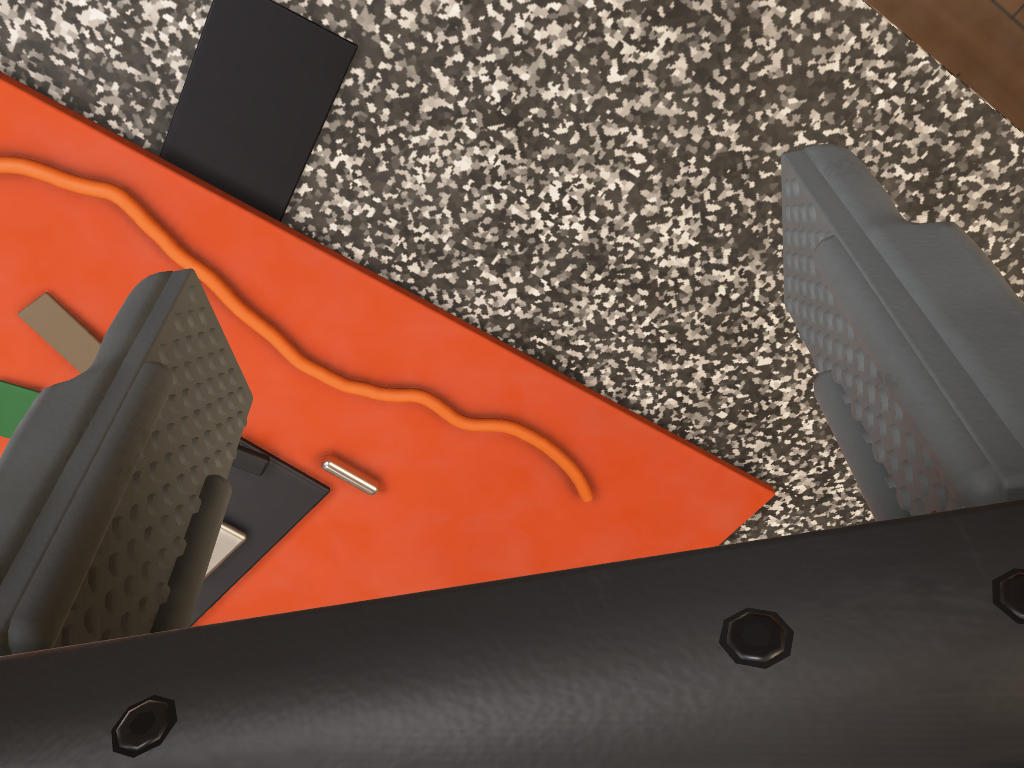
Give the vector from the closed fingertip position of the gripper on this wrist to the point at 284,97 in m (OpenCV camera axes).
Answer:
(-0.130, -0.151, 0.378)

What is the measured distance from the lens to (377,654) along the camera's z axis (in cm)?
6.5

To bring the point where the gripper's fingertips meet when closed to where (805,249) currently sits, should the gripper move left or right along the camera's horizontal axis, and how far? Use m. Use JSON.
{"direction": "right", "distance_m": 0.046}

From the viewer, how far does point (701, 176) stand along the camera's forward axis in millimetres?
570

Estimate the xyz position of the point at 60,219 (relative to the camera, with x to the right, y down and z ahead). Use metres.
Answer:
(-0.280, -0.102, 0.563)

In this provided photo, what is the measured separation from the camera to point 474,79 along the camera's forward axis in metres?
0.530

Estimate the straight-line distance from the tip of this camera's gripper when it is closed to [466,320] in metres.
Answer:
0.478

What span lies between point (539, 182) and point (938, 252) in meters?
0.475

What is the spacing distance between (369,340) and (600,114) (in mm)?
215

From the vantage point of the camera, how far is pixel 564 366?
0.654m

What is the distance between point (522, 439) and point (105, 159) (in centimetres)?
33.0

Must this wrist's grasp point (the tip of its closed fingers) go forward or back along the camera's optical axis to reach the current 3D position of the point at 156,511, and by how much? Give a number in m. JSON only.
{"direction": "back", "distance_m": 0.031}

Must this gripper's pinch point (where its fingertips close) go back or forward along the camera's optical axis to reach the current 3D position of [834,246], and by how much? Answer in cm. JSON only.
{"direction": "back", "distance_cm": 3.6}

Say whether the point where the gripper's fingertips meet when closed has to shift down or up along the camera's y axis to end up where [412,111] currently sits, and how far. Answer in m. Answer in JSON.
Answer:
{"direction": "up", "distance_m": 0.146}

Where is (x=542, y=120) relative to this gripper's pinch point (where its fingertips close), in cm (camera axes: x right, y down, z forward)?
(2.1, -14.2, 39.3)

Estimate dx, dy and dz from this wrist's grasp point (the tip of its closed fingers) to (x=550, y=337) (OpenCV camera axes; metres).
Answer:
(0.030, -0.016, 0.486)

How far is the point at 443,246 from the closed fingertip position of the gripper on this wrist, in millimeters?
450

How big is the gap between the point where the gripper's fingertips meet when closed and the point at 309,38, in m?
0.416

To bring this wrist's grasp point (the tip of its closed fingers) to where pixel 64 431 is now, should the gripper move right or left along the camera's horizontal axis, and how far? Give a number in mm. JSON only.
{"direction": "left", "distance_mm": 54}

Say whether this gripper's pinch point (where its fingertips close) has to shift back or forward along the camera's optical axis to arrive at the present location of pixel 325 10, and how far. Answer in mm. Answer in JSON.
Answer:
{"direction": "forward", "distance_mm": 353}
